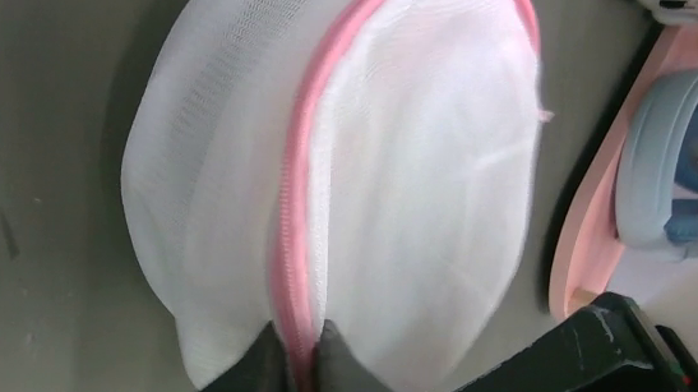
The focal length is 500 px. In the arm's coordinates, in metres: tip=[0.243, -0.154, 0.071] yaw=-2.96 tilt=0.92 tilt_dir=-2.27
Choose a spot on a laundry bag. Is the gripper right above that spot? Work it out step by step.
Laundry bag: at (405, 176)
Where the gripper would land: (185, 279)
Offset right in the picture ≈ 0.051 m
Offset up in the picture ≈ 0.040 m
Picture right, in the arm's axes = (cos(yaw), sin(yaw)) = (cos(-2.96), sin(-2.96)) = (-0.984, -0.181)
Picture up, in the arm's axes = (-sin(yaw), cos(yaw)) = (0.181, -0.984)
Move = offset right × picture right + offset up × picture up = 0.051 × (-0.984, -0.181) + 0.040 × (0.181, -0.984) = (-0.043, -0.049) m
New position = tip + move = (0.243, -0.154) + (-0.043, -0.049) = (0.200, -0.203) m
Length of the move = √((-0.043)² + (-0.049)²) = 0.065 m
Lined up (within 0.02 m)? 0.065 ≥ 0.02, so no
